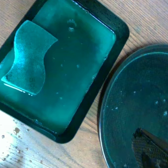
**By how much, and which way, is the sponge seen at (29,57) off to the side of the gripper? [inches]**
Just about 2.4 in left.

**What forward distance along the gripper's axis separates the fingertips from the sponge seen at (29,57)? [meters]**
0.192 m from the fingertips.

